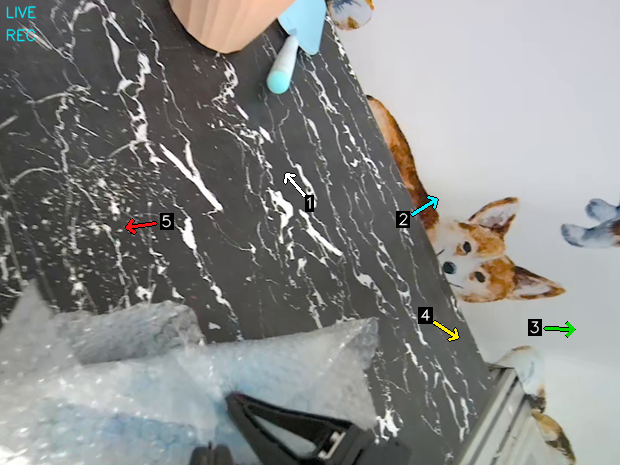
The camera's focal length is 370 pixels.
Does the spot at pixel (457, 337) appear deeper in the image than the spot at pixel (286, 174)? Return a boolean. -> True
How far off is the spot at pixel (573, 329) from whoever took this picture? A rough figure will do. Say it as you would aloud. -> Twenty-five inches
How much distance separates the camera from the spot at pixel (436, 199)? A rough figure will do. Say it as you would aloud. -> Twenty-seven inches
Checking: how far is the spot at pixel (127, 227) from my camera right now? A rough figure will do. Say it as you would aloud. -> Eleven inches
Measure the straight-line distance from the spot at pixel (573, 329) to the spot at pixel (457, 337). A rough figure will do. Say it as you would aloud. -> Six inches
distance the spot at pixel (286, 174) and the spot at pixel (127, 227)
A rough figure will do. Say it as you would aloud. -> Eight inches
